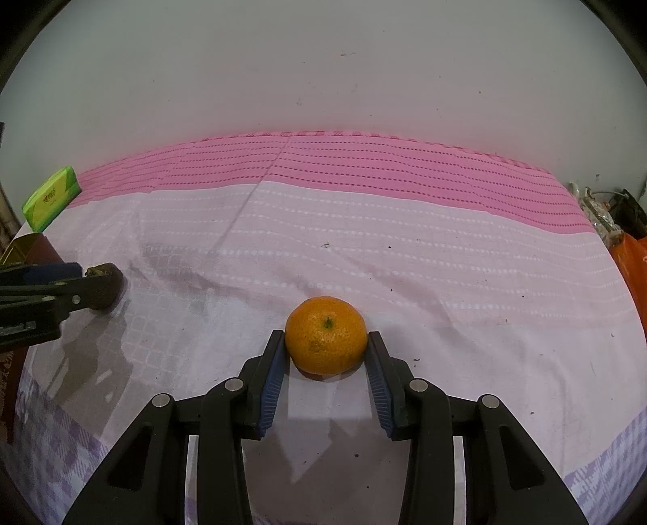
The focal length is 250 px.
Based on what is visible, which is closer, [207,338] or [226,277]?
[207,338]

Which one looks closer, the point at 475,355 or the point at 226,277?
the point at 475,355

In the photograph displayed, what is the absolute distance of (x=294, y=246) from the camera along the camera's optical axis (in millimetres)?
170

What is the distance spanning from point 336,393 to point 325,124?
0.330 meters

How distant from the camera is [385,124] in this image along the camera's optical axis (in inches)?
11.59

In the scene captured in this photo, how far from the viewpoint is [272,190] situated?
215 millimetres

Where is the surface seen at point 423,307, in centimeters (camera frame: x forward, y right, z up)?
(14.0, 6.0, -2.0)

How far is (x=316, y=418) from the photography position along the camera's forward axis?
3.97 inches

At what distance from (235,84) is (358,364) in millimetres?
369

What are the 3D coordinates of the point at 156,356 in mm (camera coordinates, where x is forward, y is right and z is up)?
(115, -97, -48)

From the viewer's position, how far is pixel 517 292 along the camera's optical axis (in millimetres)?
147

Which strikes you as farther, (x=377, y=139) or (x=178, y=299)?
(x=377, y=139)

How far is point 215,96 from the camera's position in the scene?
0.889 ft

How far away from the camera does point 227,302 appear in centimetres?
14.0

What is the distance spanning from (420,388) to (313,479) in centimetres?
6.4

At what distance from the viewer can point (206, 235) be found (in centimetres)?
17.8

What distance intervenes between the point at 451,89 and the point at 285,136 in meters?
0.244

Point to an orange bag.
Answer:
(631,263)
